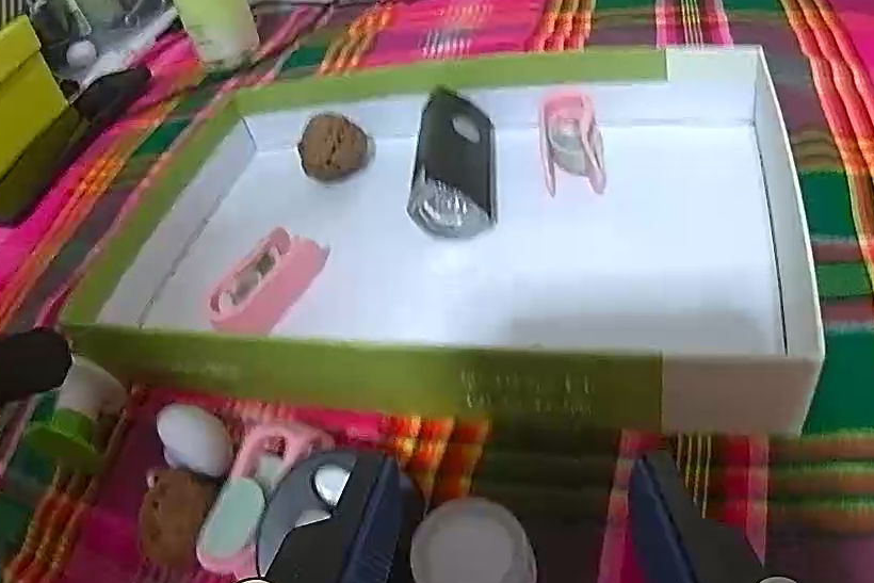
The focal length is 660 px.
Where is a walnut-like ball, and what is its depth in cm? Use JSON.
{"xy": [335, 145], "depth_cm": 25.9}
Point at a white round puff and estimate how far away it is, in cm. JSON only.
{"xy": [473, 563], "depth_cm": 13.9}
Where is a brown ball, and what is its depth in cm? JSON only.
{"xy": [175, 518], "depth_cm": 15.3}
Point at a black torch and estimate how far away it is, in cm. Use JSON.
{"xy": [455, 166], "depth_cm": 22.6}
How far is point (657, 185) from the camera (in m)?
0.233
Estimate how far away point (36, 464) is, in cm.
20.0
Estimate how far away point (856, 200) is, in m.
0.211
